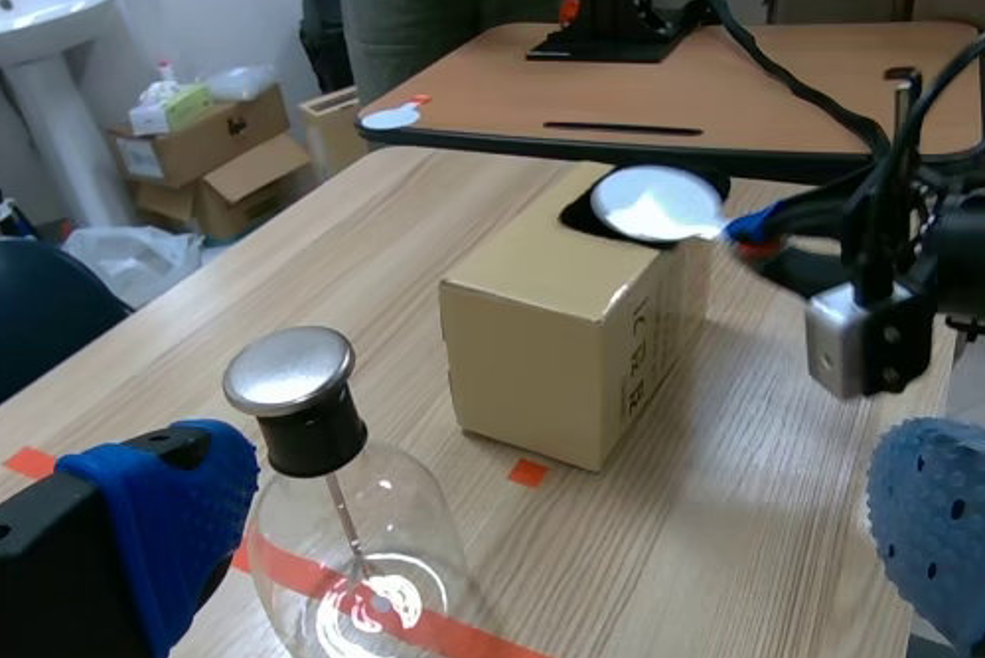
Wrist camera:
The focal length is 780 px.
1. I'm about to grab the cap at (287, 378). How wide is it (mm)?
40
2. Give me a length estimate for the cap at (287, 378). Give it in mm.
57
3. From the camera, how far is the cap at (287, 378) (mm)?
282
